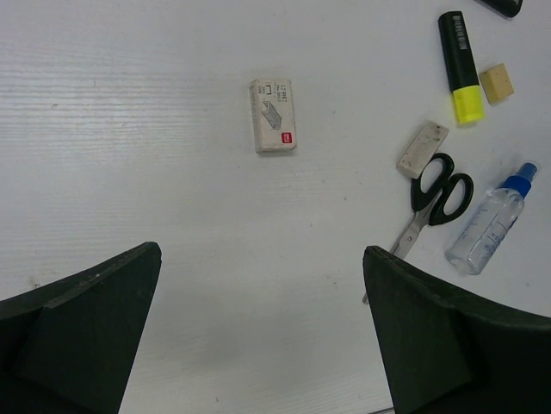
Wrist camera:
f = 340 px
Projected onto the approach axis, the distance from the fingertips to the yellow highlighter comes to 217 millimetres.
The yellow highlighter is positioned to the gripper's right.
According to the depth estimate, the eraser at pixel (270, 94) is 257 millimetres from the camera.
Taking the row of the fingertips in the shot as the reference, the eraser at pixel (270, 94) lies above it.
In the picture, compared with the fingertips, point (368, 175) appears higher.
